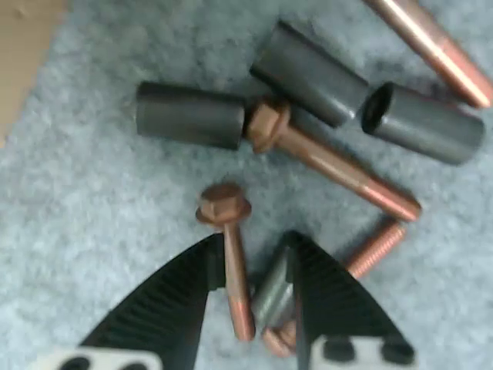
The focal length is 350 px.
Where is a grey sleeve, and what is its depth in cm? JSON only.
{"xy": [270, 297], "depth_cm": 13.6}
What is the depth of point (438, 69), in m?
0.112
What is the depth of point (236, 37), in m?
0.116
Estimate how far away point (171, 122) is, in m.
0.110
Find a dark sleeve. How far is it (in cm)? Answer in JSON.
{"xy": [191, 116], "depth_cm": 11.0}
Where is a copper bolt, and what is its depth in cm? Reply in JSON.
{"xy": [233, 269], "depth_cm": 13.8}
